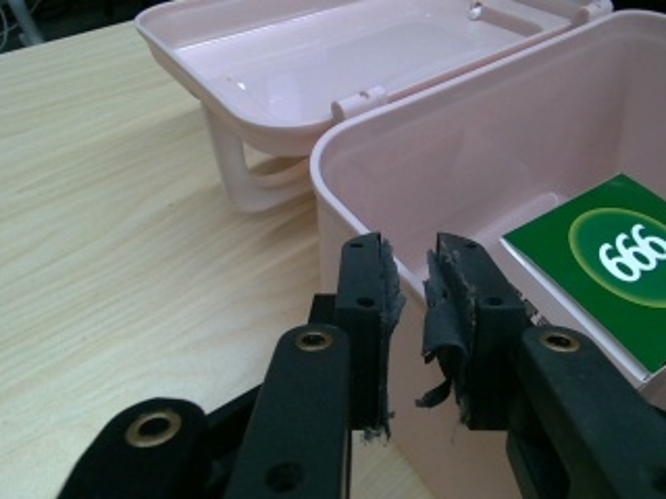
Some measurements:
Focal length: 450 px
the spot at (348, 362) camera range = 6.7 cm
nearer item, the spot at (304, 92) vs the spot at (371, 423) = the spot at (371, 423)
farthest of the spot at (498, 350) and the spot at (533, 204) = the spot at (533, 204)
distance the spot at (304, 92) to the spot at (348, 362) = 19.9 cm
the spot at (411, 150) camera distance = 18.1 cm
the spot at (396, 462) observed depth = 20.4 cm
the spot at (411, 150) → the spot at (371, 423) length = 12.6 cm
